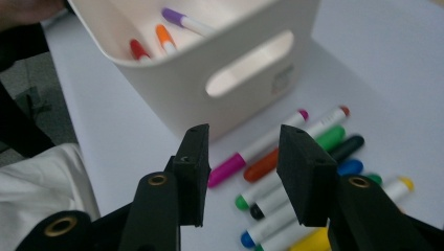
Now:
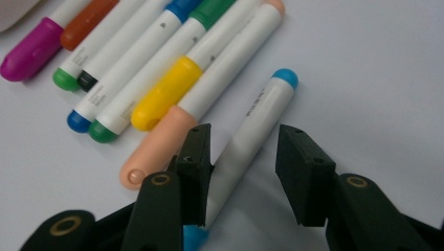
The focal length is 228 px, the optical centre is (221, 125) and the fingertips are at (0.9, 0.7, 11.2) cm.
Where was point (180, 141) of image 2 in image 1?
out of view
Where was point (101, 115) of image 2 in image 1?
[264, 244]
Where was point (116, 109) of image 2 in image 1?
[275, 245]
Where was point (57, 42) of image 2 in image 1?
[239, 170]
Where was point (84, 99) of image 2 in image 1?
[255, 228]
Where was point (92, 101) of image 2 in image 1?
[261, 233]
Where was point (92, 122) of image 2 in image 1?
[256, 246]
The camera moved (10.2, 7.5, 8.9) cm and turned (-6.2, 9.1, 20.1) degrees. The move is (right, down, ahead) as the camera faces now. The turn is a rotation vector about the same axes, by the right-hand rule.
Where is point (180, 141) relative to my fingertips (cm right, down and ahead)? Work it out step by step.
Match in image 1: out of view, so can't triangulate
Depth by eye ~ 11.8 cm
Right of the camera = (x - centre x) * depth / focal length = (180 - 221) * 11.8 / 228 = -2.1 cm
Down from the camera = (y - centre y) * depth / focal length = (141 - 125) * 11.8 / 228 = 0.8 cm
From the fingertips = (right, down, depth) - fingertips = (-2.1, 0.8, 11.8) - (0.9, 0.7, 11.2) = (-3.0, 0.1, 0.6) cm
Between the fingers? maybe
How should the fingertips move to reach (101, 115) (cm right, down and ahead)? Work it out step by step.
Match in image 1: (264, 244)
Lens distortion: small
Corrected for the turn = (264, 244) rotated by (6.2, -9.1, -20.1) degrees = (258, 198)
Disparity in x = 258 - 101 = 157 px
Pixels from centre = 258 - 221 = 37 px
Depth = (focal length * move right - pixels from centre * move ahead) / disparity = (228 * 10.2 - 37 * 8.9) / 157 = (2325.6 - 329.3) / 157 = 1996.3 / 157 = 12.7 cm
Right of the camera = (x - centre x) * depth / focal length = (101 - 221) * 12.7 / 228 = -6.7 cm
Down from the camera = (y - centre y) * depth / focal length = (115 - 125) * 12.7 / 228 = -0.6 cm
From the fingertips = (right, down, depth) - fingertips = (-6.7, -0.6, 12.7) - (0.9, 0.7, 11.2) = (-7.6, -1.3, 1.5) cm
Between the fingers? no
